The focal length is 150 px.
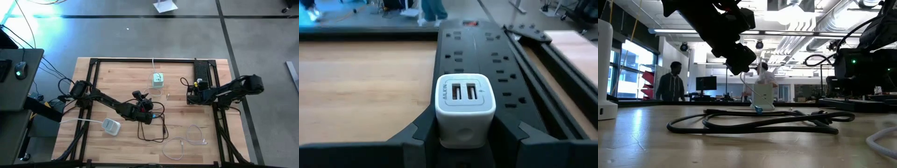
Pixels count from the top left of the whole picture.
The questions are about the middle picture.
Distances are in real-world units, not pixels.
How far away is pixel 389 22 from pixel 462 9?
52.48 inches

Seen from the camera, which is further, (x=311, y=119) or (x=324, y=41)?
(x=324, y=41)

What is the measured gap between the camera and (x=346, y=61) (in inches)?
9.11

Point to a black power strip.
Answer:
(486,51)

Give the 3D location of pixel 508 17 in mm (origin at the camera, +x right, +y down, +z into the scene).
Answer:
(1039, -1171, 2624)

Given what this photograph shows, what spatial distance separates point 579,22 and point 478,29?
10.196 ft

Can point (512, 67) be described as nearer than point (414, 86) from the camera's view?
Yes

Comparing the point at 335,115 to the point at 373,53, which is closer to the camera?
the point at 335,115

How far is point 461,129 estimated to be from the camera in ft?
0.281

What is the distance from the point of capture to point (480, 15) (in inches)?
103.47

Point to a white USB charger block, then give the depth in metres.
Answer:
[464, 100], 0.082 metres

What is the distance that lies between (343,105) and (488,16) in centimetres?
284.1

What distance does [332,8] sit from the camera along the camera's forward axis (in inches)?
105.51

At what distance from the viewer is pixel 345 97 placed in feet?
0.594

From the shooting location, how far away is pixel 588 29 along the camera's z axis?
229.1 cm

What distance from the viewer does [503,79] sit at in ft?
0.505

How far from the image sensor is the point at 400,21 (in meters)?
2.414

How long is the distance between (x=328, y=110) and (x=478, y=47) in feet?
0.623

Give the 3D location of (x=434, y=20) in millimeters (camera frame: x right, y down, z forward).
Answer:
(-229, -1014, 2397)
